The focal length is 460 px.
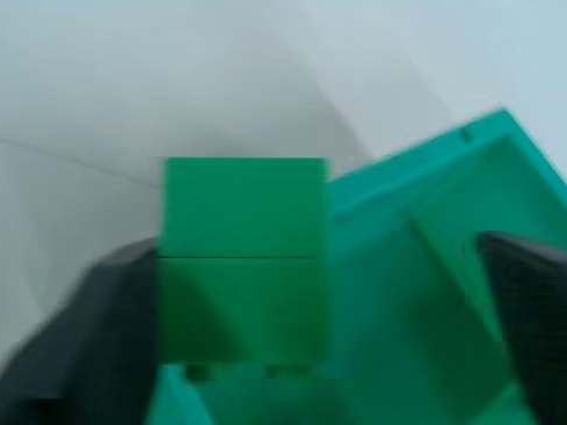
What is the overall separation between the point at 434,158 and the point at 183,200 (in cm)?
12.2

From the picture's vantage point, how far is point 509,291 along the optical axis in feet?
0.282

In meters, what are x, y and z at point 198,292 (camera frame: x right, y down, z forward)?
(-0.016, 0.015, 0.088)

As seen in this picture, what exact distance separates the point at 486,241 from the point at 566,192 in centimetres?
12.3

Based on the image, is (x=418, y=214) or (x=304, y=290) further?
(x=418, y=214)

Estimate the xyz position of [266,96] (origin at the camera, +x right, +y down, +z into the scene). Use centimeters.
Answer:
(-1.0, -6.6, 26.3)

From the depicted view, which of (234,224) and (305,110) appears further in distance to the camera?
(305,110)

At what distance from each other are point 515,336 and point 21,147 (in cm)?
20.1

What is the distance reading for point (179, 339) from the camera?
0.294 ft

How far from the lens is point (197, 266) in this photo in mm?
89

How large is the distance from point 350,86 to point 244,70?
0.070m

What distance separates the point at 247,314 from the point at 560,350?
0.054 meters

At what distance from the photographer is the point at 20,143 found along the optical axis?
0.660ft

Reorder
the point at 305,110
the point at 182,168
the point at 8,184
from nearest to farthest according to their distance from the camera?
the point at 182,168, the point at 8,184, the point at 305,110

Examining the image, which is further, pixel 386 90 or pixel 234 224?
pixel 386 90

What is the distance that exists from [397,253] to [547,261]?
163mm

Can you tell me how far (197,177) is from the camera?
95 mm

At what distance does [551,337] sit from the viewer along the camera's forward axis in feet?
0.235

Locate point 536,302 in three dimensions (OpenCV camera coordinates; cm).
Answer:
(4.3, 1.6, 7.5)

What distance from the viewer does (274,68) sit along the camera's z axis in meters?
0.275

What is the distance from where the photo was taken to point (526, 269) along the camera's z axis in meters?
0.078

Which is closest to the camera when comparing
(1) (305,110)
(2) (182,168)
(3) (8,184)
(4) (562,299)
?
(4) (562,299)

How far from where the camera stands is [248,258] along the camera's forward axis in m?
0.088
